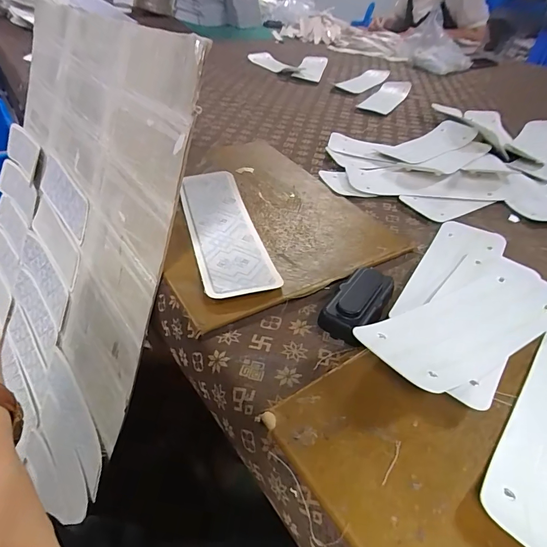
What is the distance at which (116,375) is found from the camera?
51.7cm

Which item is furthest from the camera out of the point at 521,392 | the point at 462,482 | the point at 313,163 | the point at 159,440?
the point at 159,440

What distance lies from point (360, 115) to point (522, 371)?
78.2 cm

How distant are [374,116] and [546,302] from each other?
68.8 centimetres

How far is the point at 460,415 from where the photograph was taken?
31.1cm

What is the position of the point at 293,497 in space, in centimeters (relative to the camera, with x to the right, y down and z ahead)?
(1.4, 16.6, 27.5)

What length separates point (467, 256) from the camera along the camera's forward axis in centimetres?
49.5

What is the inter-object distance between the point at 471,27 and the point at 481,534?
2628 millimetres

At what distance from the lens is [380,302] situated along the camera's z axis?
404 millimetres

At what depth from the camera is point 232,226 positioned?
0.501m

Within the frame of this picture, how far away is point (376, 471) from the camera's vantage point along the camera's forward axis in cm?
26.8

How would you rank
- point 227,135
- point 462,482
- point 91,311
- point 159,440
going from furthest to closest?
point 159,440 → point 227,135 → point 91,311 → point 462,482

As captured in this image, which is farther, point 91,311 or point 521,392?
point 91,311

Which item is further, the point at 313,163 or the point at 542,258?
the point at 313,163

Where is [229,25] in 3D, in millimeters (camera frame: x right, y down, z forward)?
(-213, -1199, 1800)

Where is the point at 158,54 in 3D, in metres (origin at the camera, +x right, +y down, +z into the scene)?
(-0.126, -0.241, 0.409)

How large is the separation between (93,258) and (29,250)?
0.327 meters

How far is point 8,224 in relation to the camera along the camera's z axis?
95.1 cm

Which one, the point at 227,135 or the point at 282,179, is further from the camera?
the point at 227,135

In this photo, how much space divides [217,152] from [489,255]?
473 millimetres

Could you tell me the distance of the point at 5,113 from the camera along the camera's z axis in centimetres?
188.1

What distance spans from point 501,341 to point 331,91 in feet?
3.088

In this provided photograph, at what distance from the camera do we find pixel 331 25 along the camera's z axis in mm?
1797
